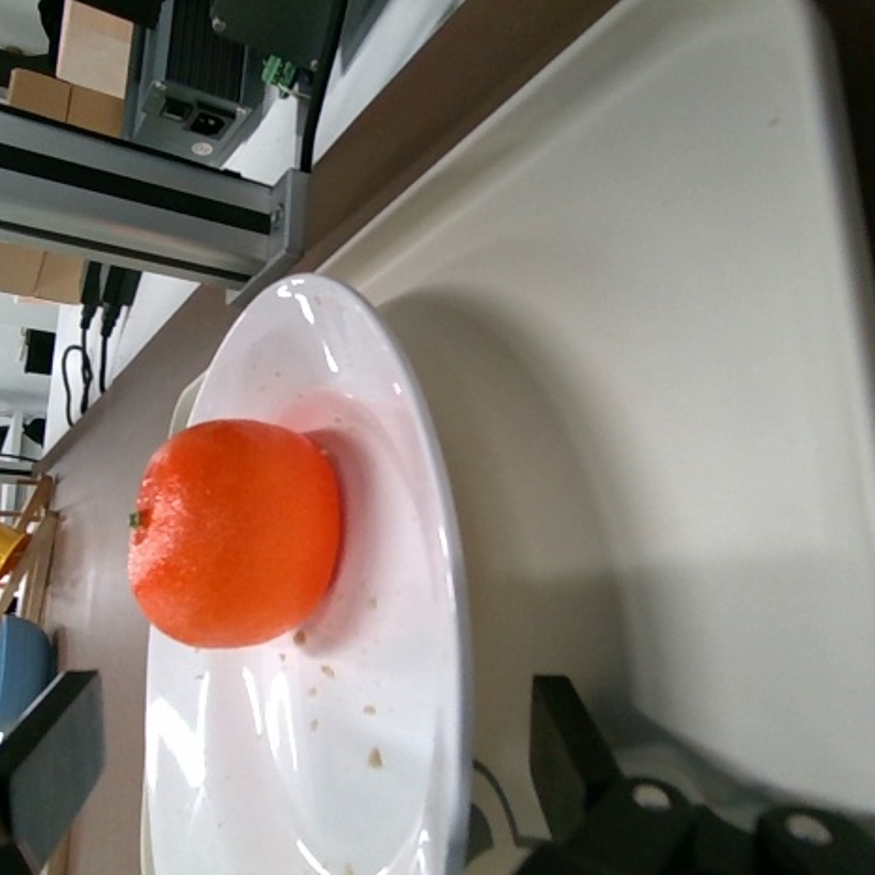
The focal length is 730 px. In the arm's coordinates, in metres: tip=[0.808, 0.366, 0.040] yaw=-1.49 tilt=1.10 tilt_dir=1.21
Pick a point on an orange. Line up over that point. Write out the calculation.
Orange: pixel (237, 519)
Where the gripper would land: (438, 685)
Error right in the image ≈ -0.038 m
Error up in the image ≈ 0.044 m
Image right, in the arm's axes = (cos(yaw), sin(yaw)) = (cos(-1.49), sin(-1.49)) = (0.081, -0.997)
Image up, in the arm's axes = (-sin(yaw), cos(yaw)) = (0.997, 0.081)
Move = error right × image right + error up × image up = -0.038 × (0.081, -0.997) + 0.044 × (0.997, 0.081) = (0.041, 0.041) m
New position = tip + move = (0.808, 0.366) + (0.041, 0.041) = (0.849, 0.407) m
Length of the move = √(0.041² + 0.041²) = 0.058 m
Already lined up (within 0.02 m)? 0.058 ≥ 0.02, so no
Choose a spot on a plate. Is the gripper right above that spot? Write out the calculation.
Plate: pixel (307, 752)
Where the gripper would land: (438, 685)
Error right in the image ≈ -0.074 m
Error up in the image ≈ -0.024 m
Image right, in the arm's axes = (cos(yaw), sin(yaw)) = (cos(-1.49), sin(-1.49)) = (0.081, -0.997)
Image up, in the arm's axes = (-sin(yaw), cos(yaw)) = (0.997, 0.081)
Move = error right × image right + error up × image up = -0.074 × (0.081, -0.997) + (-0.024) × (0.997, 0.081) = (-0.030, 0.072) m
New position = tip + move = (0.808, 0.366) + (-0.030, 0.072) = (0.778, 0.438) m
Length of the move = √((-0.030)² + 0.072²) = 0.078 m
Lined up (within 0.02 m)? 0.078 ≥ 0.02, so no
